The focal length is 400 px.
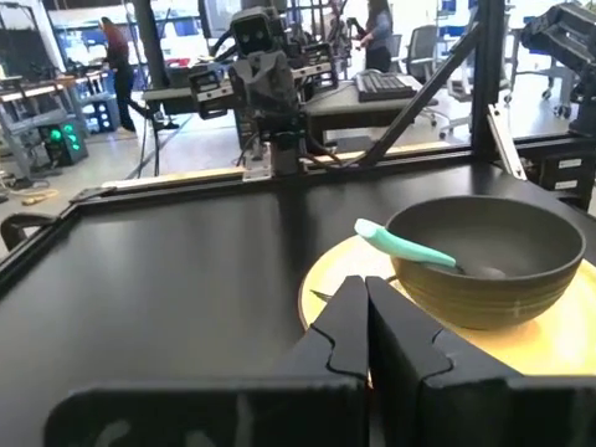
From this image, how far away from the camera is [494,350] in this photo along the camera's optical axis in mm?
281

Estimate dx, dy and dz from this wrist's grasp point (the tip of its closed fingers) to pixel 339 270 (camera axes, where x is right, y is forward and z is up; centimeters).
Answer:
(2.4, 29.8, -2.7)

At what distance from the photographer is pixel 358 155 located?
2.564 feet

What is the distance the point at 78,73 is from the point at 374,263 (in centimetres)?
506.5

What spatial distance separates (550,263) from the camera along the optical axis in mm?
311

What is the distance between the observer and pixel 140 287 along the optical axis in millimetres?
468

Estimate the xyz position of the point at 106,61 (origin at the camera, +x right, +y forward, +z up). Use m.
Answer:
(-2.127, 4.645, 1.807)

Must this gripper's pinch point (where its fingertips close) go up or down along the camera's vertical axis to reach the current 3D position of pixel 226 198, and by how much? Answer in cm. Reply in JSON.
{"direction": "up", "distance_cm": 6.3}

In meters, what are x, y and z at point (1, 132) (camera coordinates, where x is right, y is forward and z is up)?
(-2.732, 3.925, 0.845)

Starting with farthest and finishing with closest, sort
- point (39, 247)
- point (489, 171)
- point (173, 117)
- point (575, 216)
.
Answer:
point (173, 117)
point (489, 171)
point (39, 247)
point (575, 216)

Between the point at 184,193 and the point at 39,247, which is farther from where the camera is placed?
the point at 184,193

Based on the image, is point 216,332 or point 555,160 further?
point 555,160

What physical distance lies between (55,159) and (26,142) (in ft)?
0.950

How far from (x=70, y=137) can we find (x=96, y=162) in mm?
349

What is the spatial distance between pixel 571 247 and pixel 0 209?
416.2 centimetres

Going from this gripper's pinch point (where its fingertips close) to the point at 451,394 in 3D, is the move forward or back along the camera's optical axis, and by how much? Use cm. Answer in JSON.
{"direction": "back", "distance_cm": 6.0}

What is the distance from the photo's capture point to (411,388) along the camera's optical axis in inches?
2.49

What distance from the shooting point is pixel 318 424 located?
0.117ft

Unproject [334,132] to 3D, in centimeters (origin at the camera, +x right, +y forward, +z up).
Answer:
(9.8, 105.8, 24.0)

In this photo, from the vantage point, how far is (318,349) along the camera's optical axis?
6.6 cm

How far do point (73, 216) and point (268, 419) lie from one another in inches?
29.52

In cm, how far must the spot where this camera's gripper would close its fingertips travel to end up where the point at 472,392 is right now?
6.6

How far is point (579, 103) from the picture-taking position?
2.403ft

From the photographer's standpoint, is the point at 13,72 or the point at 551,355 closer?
the point at 551,355

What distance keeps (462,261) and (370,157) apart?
402mm

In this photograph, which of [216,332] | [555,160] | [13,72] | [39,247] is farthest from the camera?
[13,72]

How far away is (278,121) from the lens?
679 mm
